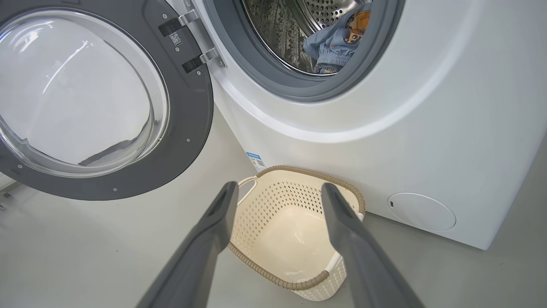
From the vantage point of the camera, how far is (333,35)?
0.349 m

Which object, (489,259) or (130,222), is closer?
(489,259)

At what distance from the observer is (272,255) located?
1.631ft

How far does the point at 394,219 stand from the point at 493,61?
325mm

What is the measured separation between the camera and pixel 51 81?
0.310 m

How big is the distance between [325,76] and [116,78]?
361 mm

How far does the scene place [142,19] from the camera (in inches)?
13.15

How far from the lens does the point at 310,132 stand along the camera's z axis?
0.401m

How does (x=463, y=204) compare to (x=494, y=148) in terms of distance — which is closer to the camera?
(x=494, y=148)

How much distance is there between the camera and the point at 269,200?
0.560 m

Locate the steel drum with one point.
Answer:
(325, 8)

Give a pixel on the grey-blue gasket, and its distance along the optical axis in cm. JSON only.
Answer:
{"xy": [298, 86], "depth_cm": 36.2}

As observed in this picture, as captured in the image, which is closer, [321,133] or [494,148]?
[494,148]

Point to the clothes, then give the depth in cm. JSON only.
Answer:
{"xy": [335, 43], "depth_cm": 34.6}

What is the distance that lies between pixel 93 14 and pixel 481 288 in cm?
74.5

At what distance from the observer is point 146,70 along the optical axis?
0.362m

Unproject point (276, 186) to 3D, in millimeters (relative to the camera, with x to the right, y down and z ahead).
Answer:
(10, 87, 546)

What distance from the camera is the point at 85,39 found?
312 mm

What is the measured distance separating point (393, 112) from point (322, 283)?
0.270 m

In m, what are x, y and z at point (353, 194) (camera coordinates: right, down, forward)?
(0.146, 0.075, 0.377)
